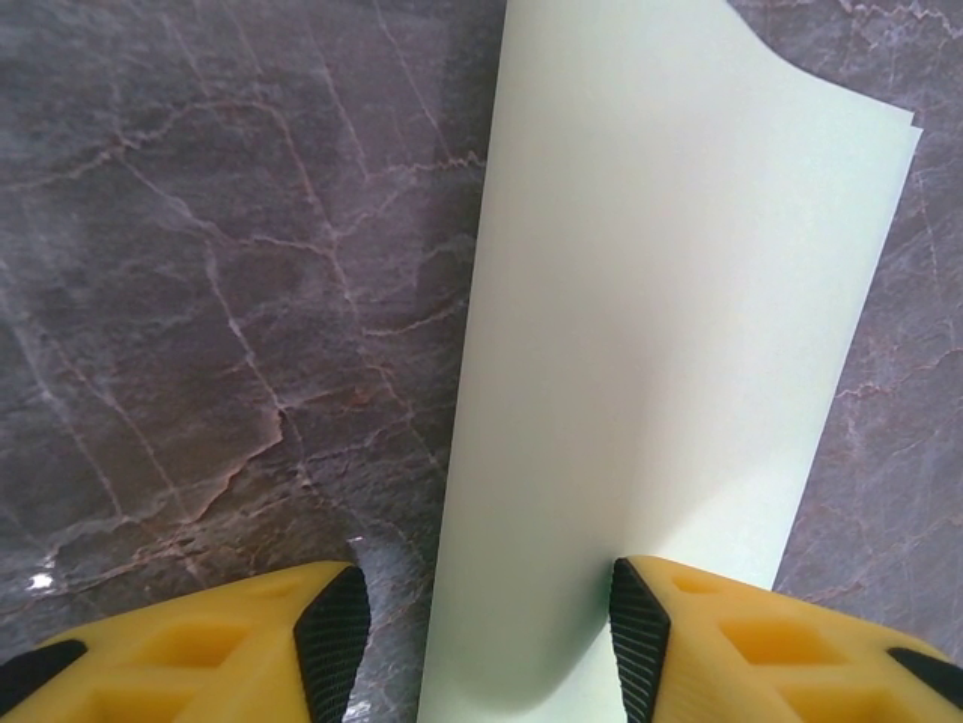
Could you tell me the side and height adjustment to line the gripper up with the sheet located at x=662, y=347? 30 mm right, 32 mm up.
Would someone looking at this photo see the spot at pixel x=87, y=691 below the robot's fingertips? Yes.
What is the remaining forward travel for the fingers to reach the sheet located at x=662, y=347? ~20 mm.
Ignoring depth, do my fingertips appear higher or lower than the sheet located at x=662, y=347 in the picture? Lower.
